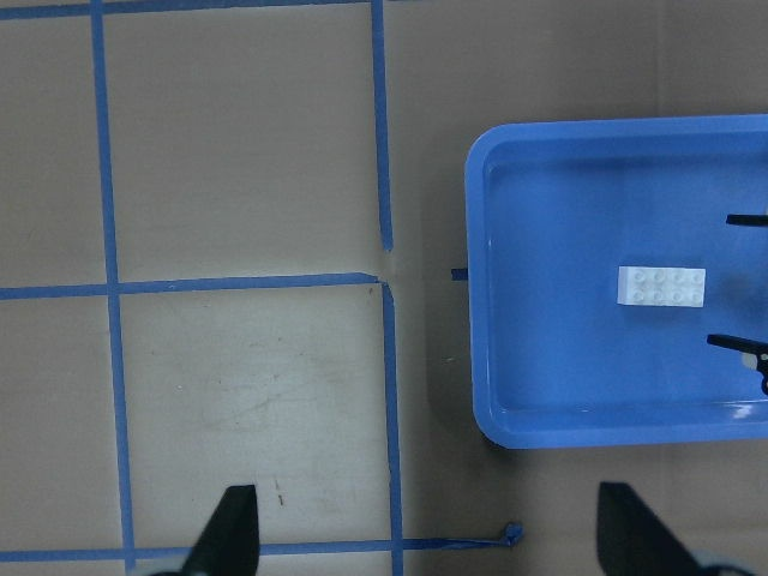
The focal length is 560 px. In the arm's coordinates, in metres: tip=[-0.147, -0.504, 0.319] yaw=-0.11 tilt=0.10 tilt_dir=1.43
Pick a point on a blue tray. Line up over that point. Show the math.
Blue tray: at (574, 201)
Spot straight below the gripper: (403, 352)
Offset right in the picture ≈ 0.149 m
Offset up in the picture ≈ 0.129 m
Picture right, in the arm's axes = (cos(yaw), sin(yaw)) = (cos(-0.11), sin(-0.11)) = (0.994, -0.110)
Picture up, in the arm's axes = (-sin(yaw), cos(yaw)) = (0.110, 0.994)
Move = offset right × picture right + offset up × picture up = 0.149 × (0.994, -0.110) + 0.129 × (0.110, 0.994) = (0.162, 0.112) m
Target = tip + move = (-0.147, -0.504) + (0.162, 0.112) = (0.015, -0.392) m
Distance to move = √(0.162² + 0.112²) = 0.197 m
Lined up already (within 0.02 m)? 0.197 ≥ 0.02, so no
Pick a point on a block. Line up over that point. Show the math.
Block: at (643, 285)
Spot straight below the gripper: (403, 352)
Offset right in the picture ≈ 0.200 m
Offset up in the picture ≈ 0.055 m
Picture right, in the arm's axes = (cos(yaw), sin(yaw)) = (cos(-0.11), sin(-0.11)) = (0.994, -0.110)
Picture up, in the arm's axes = (-sin(yaw), cos(yaw)) = (0.110, 0.994)
Move = offset right × picture right + offset up × picture up = 0.200 × (0.994, -0.110) + 0.055 × (0.110, 0.994) = (0.205, 0.033) m
Target = tip + move = (-0.147, -0.504) + (0.205, 0.033) = (0.058, -0.471) m
Distance to move = √(0.205² + 0.033²) = 0.208 m
Lined up already (within 0.02 m)? 0.208 ≥ 0.02, so no
